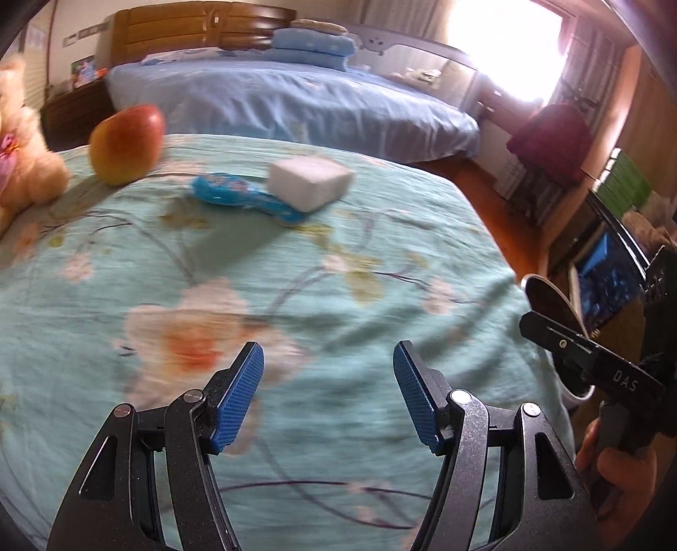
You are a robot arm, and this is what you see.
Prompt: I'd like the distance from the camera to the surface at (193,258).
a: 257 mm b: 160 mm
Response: b: 160 mm

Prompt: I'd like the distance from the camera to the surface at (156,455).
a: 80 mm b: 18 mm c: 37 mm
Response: a: 80 mm

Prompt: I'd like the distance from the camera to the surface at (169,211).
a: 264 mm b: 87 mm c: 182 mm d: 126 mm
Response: c: 182 mm

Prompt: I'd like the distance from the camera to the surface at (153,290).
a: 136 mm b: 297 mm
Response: a: 136 mm

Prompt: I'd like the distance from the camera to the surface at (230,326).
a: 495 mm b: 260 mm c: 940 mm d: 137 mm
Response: d: 137 mm

